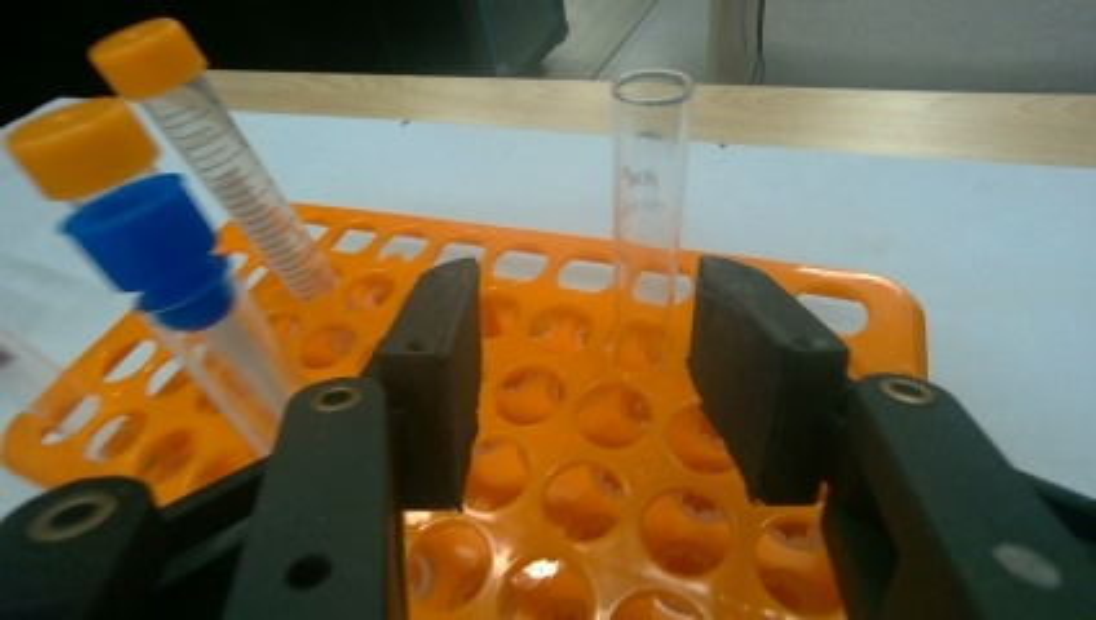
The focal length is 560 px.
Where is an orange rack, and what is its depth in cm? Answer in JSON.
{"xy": [611, 528], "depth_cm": 11.9}
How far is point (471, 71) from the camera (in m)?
1.52
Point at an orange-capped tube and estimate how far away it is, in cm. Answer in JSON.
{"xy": [81, 148], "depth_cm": 9.9}
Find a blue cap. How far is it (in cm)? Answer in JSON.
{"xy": [143, 231], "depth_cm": 7.5}
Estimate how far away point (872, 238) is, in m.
0.23
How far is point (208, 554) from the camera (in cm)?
6.3
